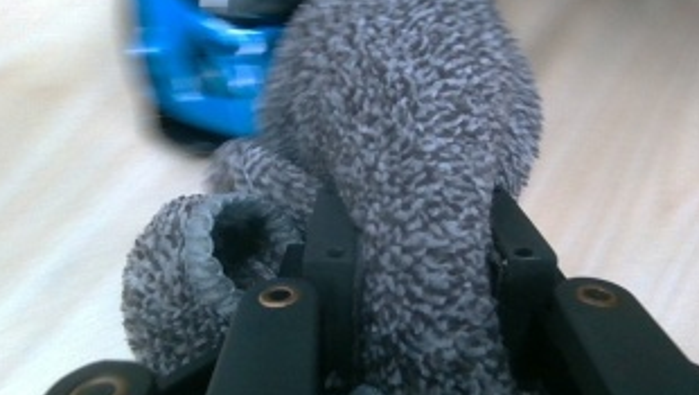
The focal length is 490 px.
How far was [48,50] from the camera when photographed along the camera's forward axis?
172 mm

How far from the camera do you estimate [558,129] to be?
188 mm

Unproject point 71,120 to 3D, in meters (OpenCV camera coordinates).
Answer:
(-0.093, -0.026, 0.164)

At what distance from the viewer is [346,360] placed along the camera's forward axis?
75 mm

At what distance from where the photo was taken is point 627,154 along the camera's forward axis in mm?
188

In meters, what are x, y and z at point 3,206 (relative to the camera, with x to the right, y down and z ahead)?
(-0.106, 0.003, 0.152)

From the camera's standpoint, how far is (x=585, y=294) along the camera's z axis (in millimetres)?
68

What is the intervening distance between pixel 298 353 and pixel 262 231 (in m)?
0.042

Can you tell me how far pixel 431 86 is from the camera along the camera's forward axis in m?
0.077

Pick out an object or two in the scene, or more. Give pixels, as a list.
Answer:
- cloth (413, 143)
- car (192, 41)

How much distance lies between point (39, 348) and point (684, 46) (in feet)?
0.890

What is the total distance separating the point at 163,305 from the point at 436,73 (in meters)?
0.058

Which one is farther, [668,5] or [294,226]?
[668,5]

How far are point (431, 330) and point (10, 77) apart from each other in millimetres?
171

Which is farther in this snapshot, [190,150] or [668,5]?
[668,5]

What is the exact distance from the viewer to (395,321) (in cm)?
7.0

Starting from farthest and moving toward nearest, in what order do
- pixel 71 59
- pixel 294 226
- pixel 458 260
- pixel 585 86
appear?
pixel 585 86, pixel 71 59, pixel 294 226, pixel 458 260

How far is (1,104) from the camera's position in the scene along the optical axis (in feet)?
0.535
